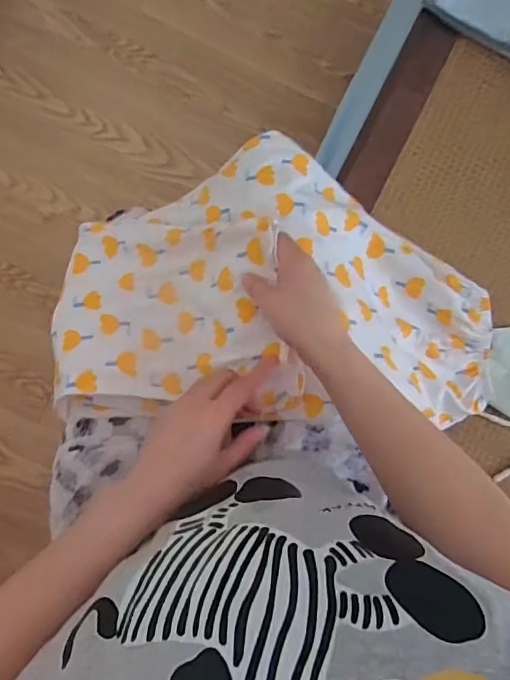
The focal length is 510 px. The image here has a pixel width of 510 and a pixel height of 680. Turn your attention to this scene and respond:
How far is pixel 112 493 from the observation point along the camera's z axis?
0.402 metres

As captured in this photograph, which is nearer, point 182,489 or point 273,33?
point 182,489

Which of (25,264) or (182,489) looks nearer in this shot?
(182,489)

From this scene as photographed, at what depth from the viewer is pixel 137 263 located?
1.802 ft

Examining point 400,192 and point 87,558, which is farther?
point 400,192

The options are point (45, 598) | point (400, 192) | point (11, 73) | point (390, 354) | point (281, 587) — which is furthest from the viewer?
point (11, 73)

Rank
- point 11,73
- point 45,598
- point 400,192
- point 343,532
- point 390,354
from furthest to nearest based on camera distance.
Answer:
point 11,73 → point 400,192 → point 390,354 → point 45,598 → point 343,532

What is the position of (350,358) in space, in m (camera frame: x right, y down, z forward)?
(0.075, 0.014, 0.397)

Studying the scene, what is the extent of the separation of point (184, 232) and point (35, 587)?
342 millimetres

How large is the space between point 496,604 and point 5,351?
3.269 feet

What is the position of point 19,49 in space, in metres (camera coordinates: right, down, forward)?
(-0.447, -0.551, 0.962)

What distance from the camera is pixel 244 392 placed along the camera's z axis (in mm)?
440

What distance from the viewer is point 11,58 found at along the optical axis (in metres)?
0.964

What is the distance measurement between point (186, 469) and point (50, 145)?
836mm

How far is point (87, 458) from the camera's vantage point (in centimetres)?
48.7

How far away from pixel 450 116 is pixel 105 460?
0.539 m

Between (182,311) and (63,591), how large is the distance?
27.5 cm

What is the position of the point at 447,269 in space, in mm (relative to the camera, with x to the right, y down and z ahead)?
(222, -81, 586)

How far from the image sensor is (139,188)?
3.281 ft

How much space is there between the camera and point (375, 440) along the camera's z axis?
0.386 m

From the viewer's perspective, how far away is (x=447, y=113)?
1.935 feet

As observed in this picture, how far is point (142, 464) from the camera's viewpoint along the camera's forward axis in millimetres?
410

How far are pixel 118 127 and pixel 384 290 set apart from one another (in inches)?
27.39
